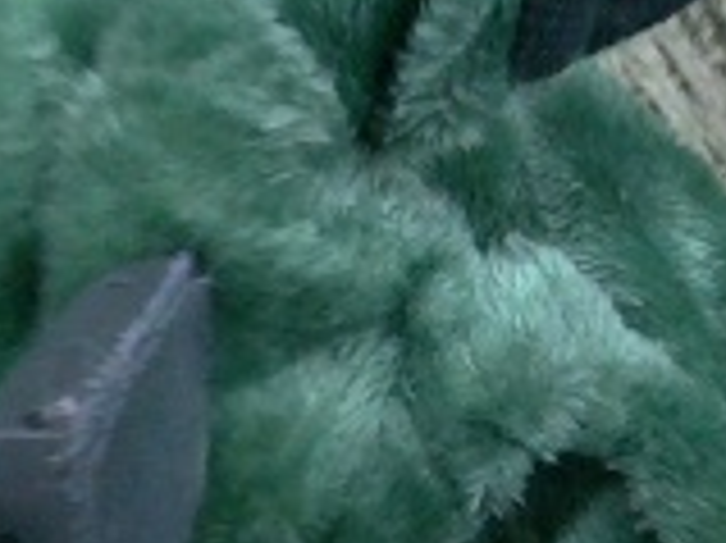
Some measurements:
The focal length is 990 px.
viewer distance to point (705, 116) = 19.1 cm.
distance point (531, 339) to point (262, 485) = 3.4 cm.
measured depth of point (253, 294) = 10.4 cm.
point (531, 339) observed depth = 10.8 cm.
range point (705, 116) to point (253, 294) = 12.2 cm.
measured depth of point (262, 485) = 11.0 cm.
